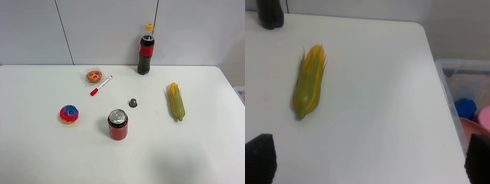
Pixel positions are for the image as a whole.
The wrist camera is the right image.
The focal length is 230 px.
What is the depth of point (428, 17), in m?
0.694
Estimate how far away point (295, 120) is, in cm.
45.0
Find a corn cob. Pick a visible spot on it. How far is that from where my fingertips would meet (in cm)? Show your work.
Where the fingertips would meet: at (375, 152), depth ≈ 12.0 cm
Corn cob: at (309, 81), depth ≈ 46.0 cm
Forward = object depth - fingertip depth = 46.0 - 12.0 = 34.0 cm
Right of the fingertips ≈ -11.9 cm
Down from the fingertips ≈ -5.5 cm
Straight-line distance = sqrt(forward^2 + right^2 + down^2) = sqrt(34.0^2 + (-11.9)^2 + (-5.5)^2) = 36.4 cm
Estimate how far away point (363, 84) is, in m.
0.527
